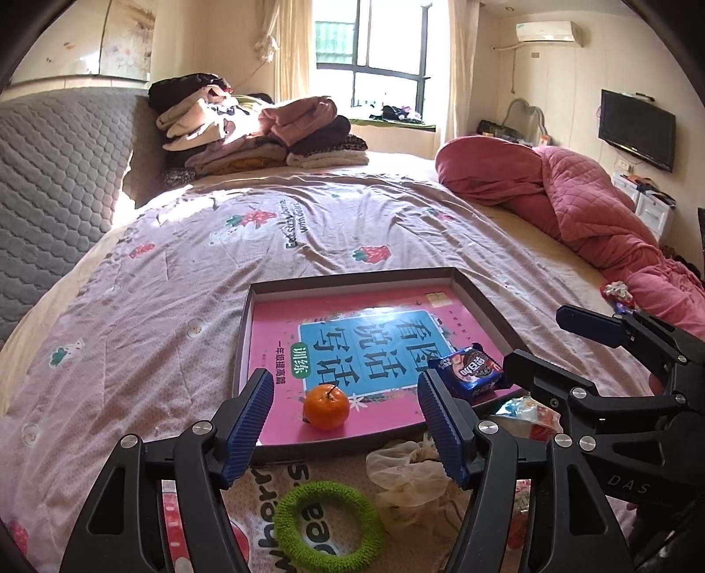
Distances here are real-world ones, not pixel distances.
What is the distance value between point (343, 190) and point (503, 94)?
3.19 metres

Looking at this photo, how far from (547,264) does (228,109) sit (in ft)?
4.85

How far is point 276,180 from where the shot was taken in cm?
79.9

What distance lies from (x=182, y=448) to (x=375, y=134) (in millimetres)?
3067

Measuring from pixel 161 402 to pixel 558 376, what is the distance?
1.051ft

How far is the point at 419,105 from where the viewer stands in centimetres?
282.1

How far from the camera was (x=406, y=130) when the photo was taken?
8.190 feet

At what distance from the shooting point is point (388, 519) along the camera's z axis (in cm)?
13.3

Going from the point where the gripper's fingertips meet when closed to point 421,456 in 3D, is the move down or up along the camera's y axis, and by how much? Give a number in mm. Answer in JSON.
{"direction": "down", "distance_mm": 72}

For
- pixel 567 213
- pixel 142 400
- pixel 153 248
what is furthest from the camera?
pixel 567 213

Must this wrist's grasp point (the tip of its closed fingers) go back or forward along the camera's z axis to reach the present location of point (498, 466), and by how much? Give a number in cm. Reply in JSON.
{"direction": "back", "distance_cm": 7.4}

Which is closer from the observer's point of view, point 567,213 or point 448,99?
point 567,213

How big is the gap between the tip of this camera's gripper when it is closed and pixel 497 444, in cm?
8.0

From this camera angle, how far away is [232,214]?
1.934 feet

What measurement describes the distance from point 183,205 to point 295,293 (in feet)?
1.86

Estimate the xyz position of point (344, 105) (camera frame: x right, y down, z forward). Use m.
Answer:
(-0.052, -2.421, 2.713)

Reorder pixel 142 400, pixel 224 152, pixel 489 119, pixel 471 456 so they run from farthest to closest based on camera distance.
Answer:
pixel 489 119, pixel 224 152, pixel 142 400, pixel 471 456

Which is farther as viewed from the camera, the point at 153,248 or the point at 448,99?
the point at 448,99

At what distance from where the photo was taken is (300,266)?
0.44 m

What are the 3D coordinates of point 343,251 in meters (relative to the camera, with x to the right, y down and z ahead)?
(-0.009, -0.090, 0.477)

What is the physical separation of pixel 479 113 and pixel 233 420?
358.1 cm

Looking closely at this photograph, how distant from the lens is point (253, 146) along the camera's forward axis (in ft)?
3.46

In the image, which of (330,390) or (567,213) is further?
(567,213)

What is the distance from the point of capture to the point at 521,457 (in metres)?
0.06

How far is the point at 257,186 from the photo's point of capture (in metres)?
0.77

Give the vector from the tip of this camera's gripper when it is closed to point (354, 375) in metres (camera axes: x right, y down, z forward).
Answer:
(0.006, 0.038, 0.137)

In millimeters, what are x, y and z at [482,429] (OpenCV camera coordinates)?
(43, 40, 73)
